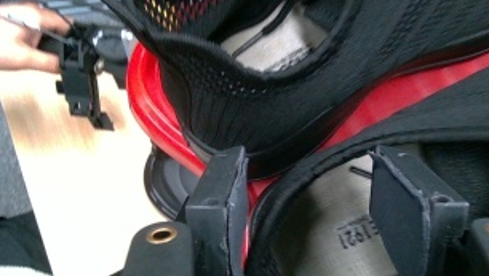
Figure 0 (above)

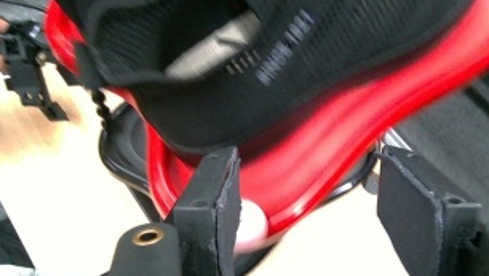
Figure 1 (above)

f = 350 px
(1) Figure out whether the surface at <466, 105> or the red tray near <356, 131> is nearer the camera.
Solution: Depth-wise, of the red tray near <356, 131> and the surface at <466, 105>, the nearer is the red tray near <356, 131>.
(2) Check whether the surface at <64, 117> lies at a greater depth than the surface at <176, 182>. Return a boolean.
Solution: True
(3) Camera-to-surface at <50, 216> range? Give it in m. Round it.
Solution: Relative to the camera, the surface at <50, 216> sits at a depth of 0.52 m.
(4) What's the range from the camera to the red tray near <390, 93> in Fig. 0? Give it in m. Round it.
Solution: Seen from the camera, the red tray near <390, 93> in Fig. 0 lies at a depth of 0.21 m.
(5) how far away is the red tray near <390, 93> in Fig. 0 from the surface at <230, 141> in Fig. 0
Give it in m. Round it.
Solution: The segment joining the surface at <230, 141> in Fig. 0 and the red tray near <390, 93> in Fig. 0 has a length of 0.11 m.
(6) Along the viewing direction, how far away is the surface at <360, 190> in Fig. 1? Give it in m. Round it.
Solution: Measured from the camera, the surface at <360, 190> in Fig. 1 is 0.61 m away.
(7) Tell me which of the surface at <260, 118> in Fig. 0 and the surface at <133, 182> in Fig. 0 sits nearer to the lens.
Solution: Of the surface at <260, 118> in Fig. 0 and the surface at <133, 182> in Fig. 0, the one in front from the camera's view is the surface at <260, 118> in Fig. 0.
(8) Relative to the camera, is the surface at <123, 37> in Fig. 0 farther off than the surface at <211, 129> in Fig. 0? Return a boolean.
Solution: True
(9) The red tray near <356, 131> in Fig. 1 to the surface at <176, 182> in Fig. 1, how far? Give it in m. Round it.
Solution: Between the red tray near <356, 131> in Fig. 1 and the surface at <176, 182> in Fig. 1, the distance is 0.13 m.
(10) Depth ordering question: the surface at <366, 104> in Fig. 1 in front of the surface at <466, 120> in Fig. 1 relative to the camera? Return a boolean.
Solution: True
